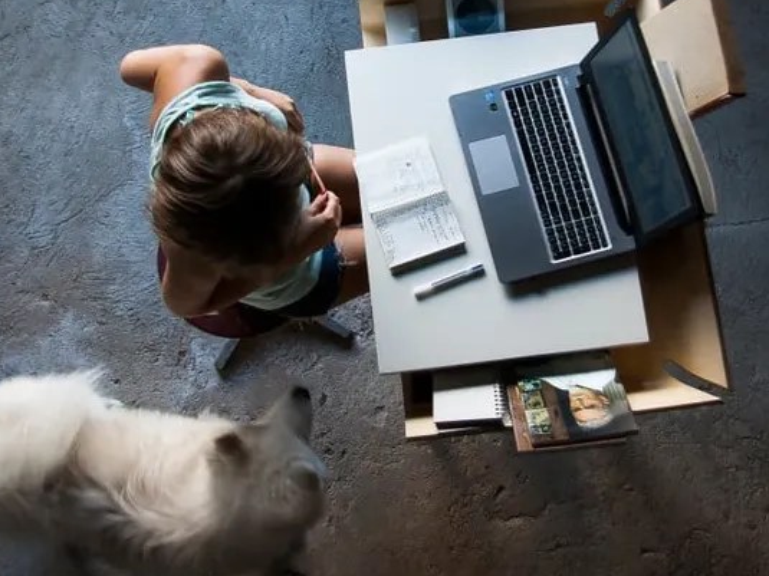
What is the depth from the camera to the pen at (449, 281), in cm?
144.8
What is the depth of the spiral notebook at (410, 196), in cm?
147.9
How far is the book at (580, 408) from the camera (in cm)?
137.5
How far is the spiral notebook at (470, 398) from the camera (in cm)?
142.4
